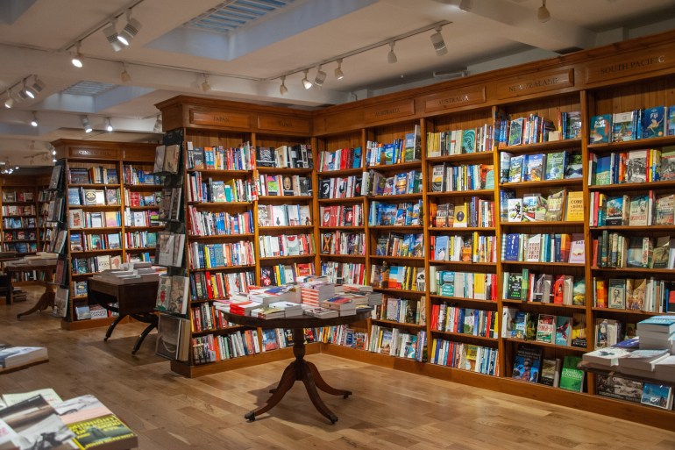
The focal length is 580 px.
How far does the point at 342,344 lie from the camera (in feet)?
21.8

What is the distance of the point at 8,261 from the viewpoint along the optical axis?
10633 millimetres

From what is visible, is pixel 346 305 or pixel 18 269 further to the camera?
pixel 18 269

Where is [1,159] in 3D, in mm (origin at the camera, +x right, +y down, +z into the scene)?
(-7327, -1433, 12727)

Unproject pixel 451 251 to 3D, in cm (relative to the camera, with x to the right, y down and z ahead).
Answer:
(111, 26, 569)

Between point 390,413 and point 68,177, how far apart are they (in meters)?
6.46

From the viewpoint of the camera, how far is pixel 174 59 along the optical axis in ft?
17.3

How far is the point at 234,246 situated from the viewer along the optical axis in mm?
6367

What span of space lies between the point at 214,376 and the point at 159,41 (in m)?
3.24

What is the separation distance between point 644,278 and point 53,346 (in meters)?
6.84

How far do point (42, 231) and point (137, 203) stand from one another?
6.87 meters

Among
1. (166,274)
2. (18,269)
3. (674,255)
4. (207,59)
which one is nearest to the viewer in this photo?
(674,255)

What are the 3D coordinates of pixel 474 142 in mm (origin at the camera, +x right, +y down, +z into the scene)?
(1280, -769, 5449)

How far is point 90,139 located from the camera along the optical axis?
9711 millimetres

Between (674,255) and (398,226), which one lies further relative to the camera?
(398,226)

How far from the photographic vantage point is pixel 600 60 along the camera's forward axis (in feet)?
14.8

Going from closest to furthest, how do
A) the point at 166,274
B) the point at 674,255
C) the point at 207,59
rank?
the point at 674,255 < the point at 207,59 < the point at 166,274

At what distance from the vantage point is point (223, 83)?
20.1ft

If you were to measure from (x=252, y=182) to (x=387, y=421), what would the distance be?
3.06m

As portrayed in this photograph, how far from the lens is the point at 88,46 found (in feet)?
15.9

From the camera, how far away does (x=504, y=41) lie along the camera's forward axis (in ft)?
16.8

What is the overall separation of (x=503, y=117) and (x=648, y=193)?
4.60ft
